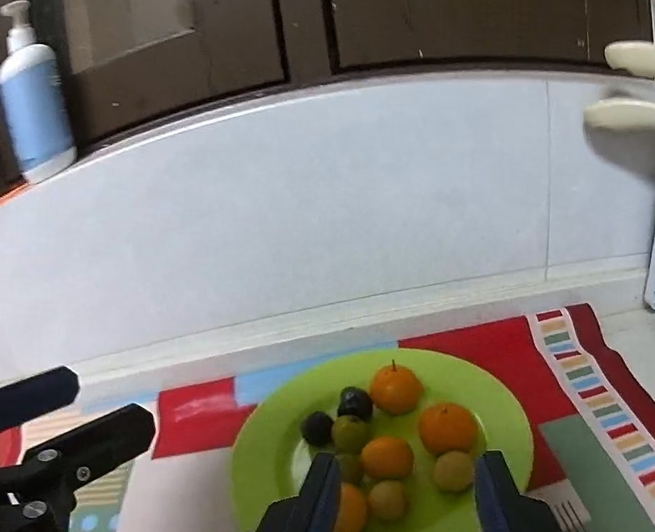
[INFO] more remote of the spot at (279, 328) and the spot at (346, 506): The spot at (279, 328)
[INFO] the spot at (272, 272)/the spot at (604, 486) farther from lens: The spot at (272, 272)
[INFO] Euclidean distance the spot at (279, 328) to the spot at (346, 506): 200 millimeters
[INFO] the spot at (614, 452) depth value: 243 millimeters
